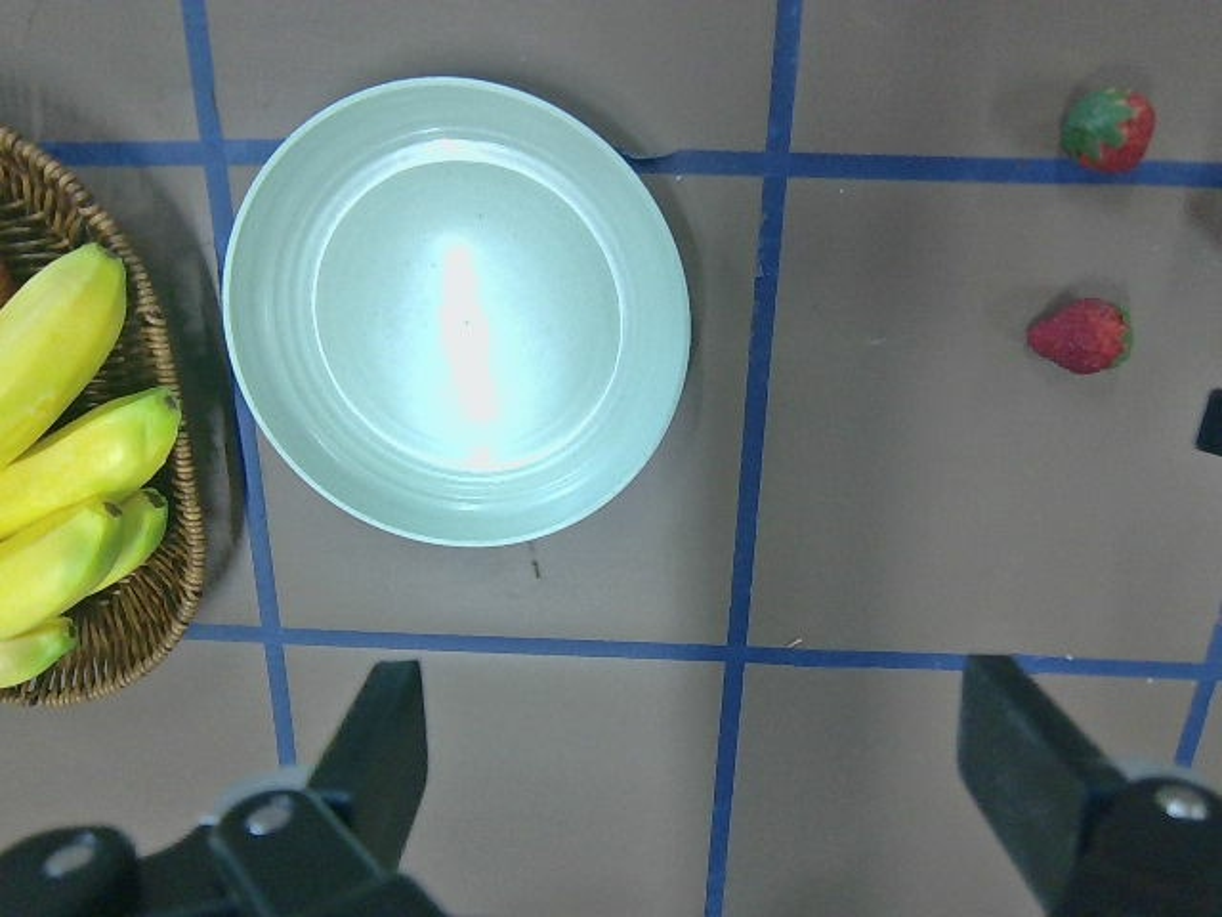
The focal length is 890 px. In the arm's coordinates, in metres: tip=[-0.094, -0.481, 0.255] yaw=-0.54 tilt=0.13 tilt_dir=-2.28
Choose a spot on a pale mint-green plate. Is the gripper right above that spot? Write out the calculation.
Pale mint-green plate: pixel (459, 306)
Spot straight below the gripper: (676, 367)
Error right in the image ≈ -0.095 m
Error up in the image ≈ 0.024 m
Image right, in the arm's axes = (cos(yaw), sin(yaw)) = (cos(-0.54), sin(-0.54)) = (0.858, -0.514)
Image up, in the arm's axes = (-sin(yaw), cos(yaw)) = (0.514, 0.858)
Move = error right × image right + error up × image up = -0.095 × (0.858, -0.514) + 0.024 × (0.514, 0.858) = (-0.069, 0.069) m
New position = tip + move = (-0.094, -0.481) + (-0.069, 0.069) = (-0.163, -0.412) m
Distance to move = √((-0.069)² + 0.069²) = 0.098 m
Lined up (within 0.02 m)? 0.098 ≥ 0.02, so no
